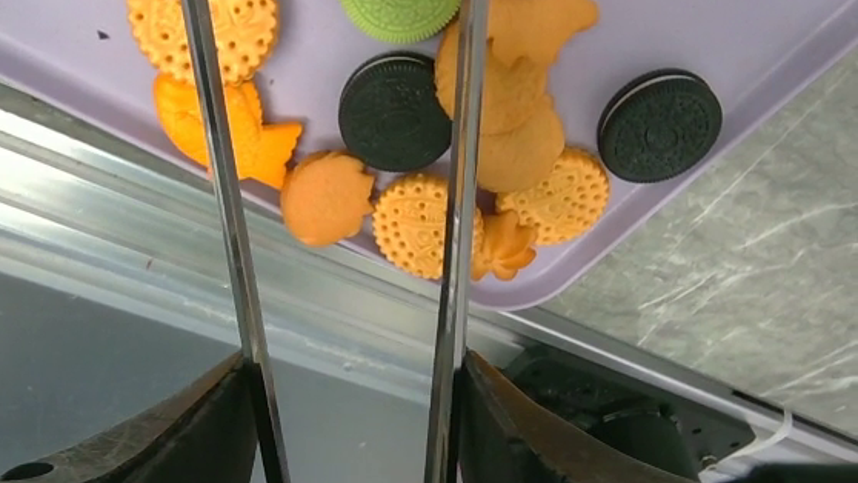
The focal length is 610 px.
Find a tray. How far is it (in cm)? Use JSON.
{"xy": [746, 5], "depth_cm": 21.4}
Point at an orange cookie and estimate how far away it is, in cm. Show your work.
Position in the image: (569, 199)
Endpoints: (525, 224), (604, 170)
Size in pixels = √((604 − 525)² + (224 − 170)²) = 96 px
Physical size ≈ 3.9 cm
Depth = focal length × physical size / size in pixels = 610 × 3.9 / 96 = 24.8 cm
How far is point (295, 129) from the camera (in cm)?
23.3
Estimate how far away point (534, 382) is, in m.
0.358
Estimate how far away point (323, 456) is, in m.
0.412
